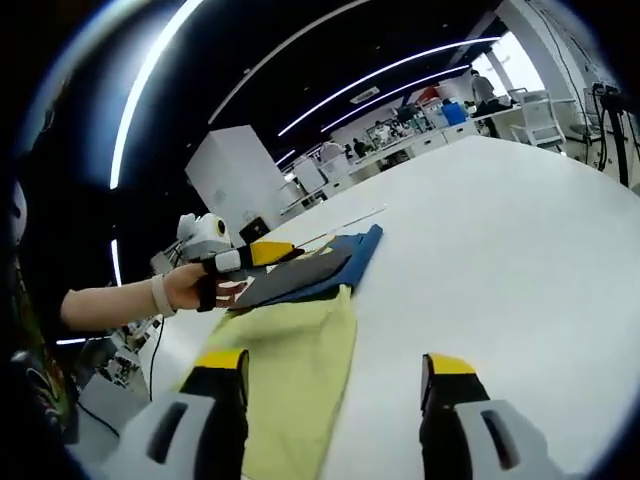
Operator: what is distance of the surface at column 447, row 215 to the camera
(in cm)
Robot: Estimated at 27.8 centimeters.
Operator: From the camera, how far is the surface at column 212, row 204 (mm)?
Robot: The surface at column 212, row 204 sits about 2961 millimeters away.
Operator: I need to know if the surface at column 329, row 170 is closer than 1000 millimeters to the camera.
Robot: No
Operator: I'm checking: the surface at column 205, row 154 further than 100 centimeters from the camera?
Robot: Yes
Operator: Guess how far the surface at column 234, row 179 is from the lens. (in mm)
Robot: 2679 millimeters, roughly.
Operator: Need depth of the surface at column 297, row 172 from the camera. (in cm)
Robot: Maybe 249.5 centimeters.
